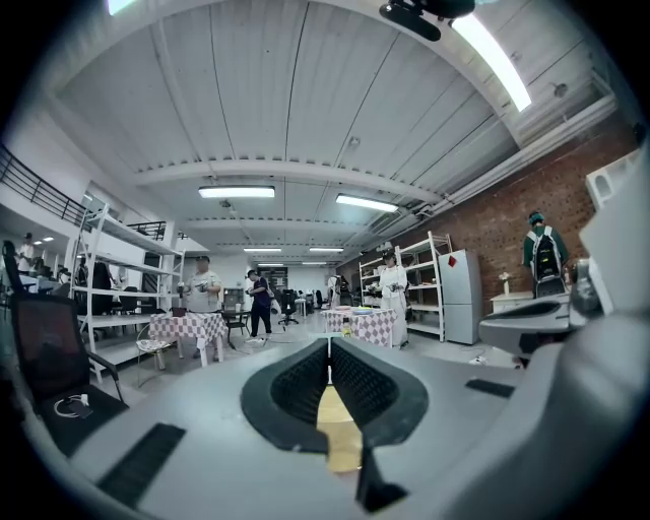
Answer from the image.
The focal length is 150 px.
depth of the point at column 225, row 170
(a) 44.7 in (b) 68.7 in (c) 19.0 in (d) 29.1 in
(b) 68.7 in
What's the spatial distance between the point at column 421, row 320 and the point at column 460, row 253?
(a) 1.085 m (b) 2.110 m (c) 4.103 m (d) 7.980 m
(b) 2.110 m
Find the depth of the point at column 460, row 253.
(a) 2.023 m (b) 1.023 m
(a) 2.023 m
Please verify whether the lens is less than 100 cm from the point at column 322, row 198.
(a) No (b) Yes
(a) No
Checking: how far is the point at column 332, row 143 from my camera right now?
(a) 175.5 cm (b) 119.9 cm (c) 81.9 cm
(a) 175.5 cm
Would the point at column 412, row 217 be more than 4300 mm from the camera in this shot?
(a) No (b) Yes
(a) No
